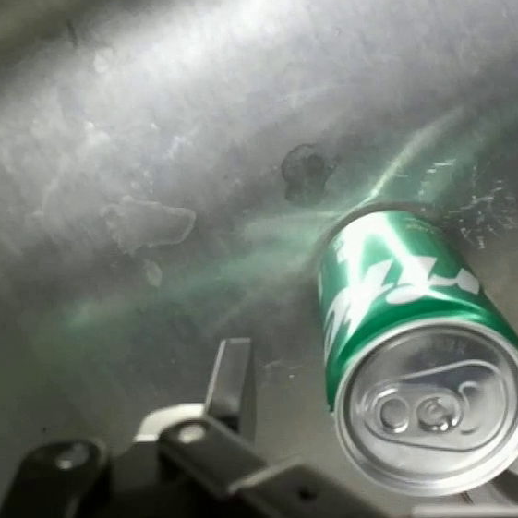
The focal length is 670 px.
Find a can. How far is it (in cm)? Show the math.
Position in the image: (431, 386)
Edges: (326, 378), (510, 325)
Span in the image = sqrt((510 - 326)^2 + (378 - 325)^2) = 191 px
Physical span: about 5.0 cm
Distance = focal length * physical span / span in the image = 670 * 5.0 / 191 = 17.5 cm
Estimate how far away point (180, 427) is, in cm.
11.4
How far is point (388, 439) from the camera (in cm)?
18.1
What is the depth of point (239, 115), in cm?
25.1
